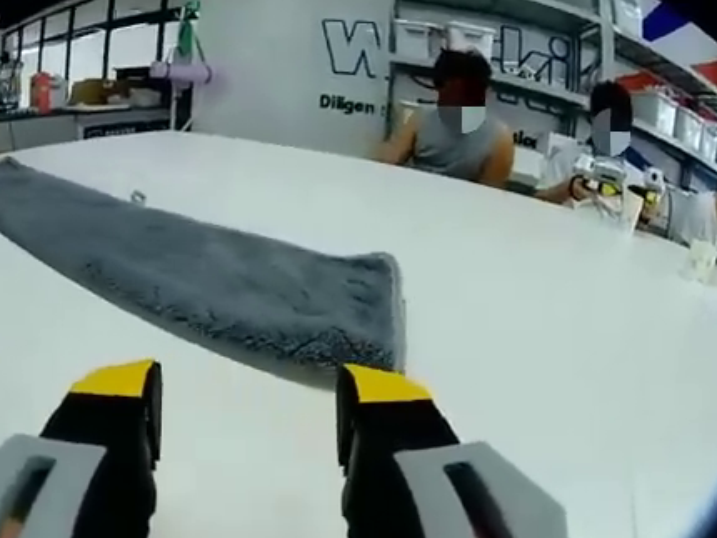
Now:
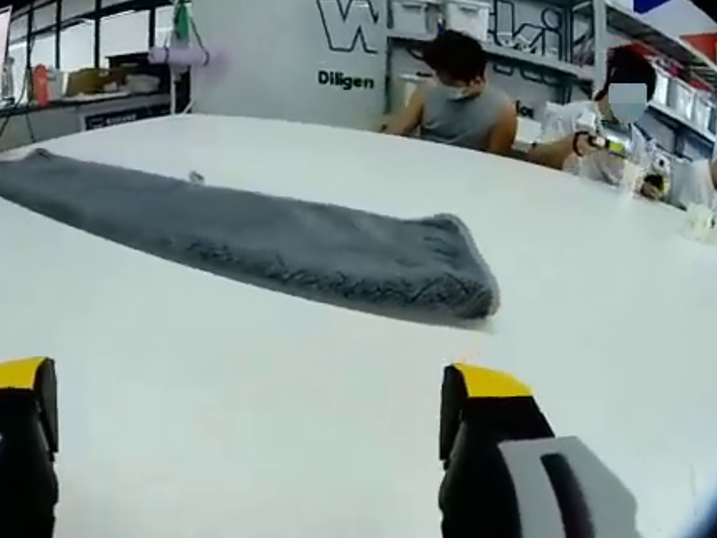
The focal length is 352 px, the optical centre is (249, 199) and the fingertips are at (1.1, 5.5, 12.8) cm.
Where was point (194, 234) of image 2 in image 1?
[97, 254]
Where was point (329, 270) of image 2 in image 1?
[200, 308]
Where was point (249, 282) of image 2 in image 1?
[128, 310]
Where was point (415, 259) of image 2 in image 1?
[320, 306]
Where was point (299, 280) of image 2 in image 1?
[170, 315]
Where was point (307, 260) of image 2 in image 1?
[187, 294]
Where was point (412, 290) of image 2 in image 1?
[289, 344]
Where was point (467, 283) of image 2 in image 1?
[359, 345]
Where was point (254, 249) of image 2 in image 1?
[141, 275]
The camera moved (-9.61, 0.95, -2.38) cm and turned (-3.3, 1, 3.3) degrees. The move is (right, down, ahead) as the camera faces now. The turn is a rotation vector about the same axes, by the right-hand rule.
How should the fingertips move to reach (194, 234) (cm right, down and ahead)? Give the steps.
Same point in image 1: (97, 254)
Lens distortion: too large to triangulate
Depth by eye ≈ 33.3 cm
Right of the camera = (x - centre x) · depth / focal length = (194 - 249) · 33.3 / 352 = -5.2 cm
Down from the camera = (y - centre y) · depth / focal length = (234 - 199) · 33.3 / 352 = 3.3 cm
Offset = (right, down, depth) - fingertips = (-5.2, 3.3, 33.3) - (1.1, 5.5, 12.8) = (-6.3, -2.2, 20.5) cm
Would closing now pinch that exact spot? no
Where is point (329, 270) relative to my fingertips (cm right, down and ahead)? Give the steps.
Same point in image 1: (200, 308)
Lens distortion: small
Without the rotation = (200, 308) rotated by (3.3, -1, -3.3) degrees = (200, 289)
Parallax in x = 200 - 329 = -129 px
Pixels from centre = 200 - 249 = -49 px
Depth = (focal length · move right - pixels from centre · move ahead) / parallax = (352 · (-9.61) - (-49) · (-2.38)) / (-129) = (-3382.72 - 116.62) / (-129) = -3499.34 / (-129) = 27.1 cm
Right of the camera ≈ 6.3 cm
Down from the camera ≈ 5.7 cm
Offset = (right, down, depth) - fingertips = (6.3, 5.7, 27.1) - (1.1, 5.5, 12.8) = (5.2, 0.2, 14.3) cm
Would closing now pinch that exact spot? no
